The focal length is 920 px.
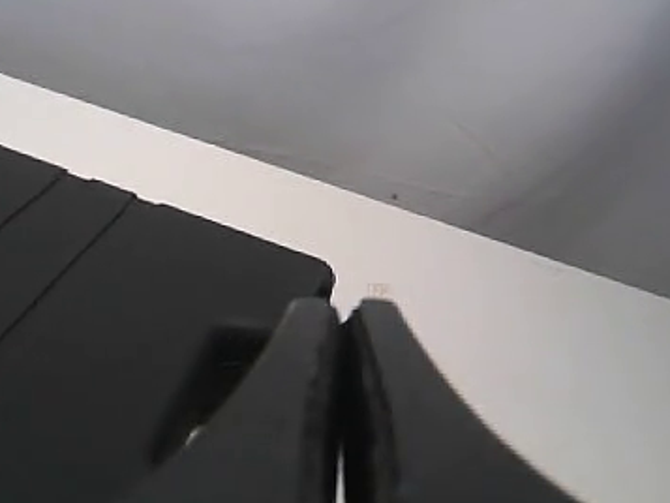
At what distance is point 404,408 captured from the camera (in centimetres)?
8.9

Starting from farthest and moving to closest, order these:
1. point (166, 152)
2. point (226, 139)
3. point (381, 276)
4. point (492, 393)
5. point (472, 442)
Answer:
1. point (226, 139)
2. point (166, 152)
3. point (381, 276)
4. point (492, 393)
5. point (472, 442)

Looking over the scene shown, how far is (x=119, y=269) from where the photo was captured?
16.31 inches

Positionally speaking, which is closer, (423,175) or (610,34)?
(610,34)

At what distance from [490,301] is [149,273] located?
0.960ft

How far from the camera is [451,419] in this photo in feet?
0.29

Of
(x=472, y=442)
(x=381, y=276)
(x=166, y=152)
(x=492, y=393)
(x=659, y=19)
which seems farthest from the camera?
(x=659, y=19)

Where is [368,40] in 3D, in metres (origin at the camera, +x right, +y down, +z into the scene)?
(0.035, -0.219, 0.944)

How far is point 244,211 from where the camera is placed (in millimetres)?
636

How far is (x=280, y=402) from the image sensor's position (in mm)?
90

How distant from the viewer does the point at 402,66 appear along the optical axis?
95.5 cm

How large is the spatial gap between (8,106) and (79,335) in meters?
0.35

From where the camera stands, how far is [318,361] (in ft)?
0.32

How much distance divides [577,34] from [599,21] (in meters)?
0.03

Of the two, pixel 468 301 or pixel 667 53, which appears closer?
pixel 468 301

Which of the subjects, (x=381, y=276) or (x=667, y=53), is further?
(x=667, y=53)

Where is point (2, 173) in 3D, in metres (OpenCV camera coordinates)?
(-0.165, -0.039, 0.458)

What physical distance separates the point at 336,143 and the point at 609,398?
0.50 metres

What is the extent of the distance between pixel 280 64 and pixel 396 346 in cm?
88.6

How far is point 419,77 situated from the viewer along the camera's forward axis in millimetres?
960

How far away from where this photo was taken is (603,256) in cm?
104.3

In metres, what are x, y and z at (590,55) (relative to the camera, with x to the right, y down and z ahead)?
(0.261, -0.201, 0.935)

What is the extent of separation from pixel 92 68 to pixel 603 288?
0.58m
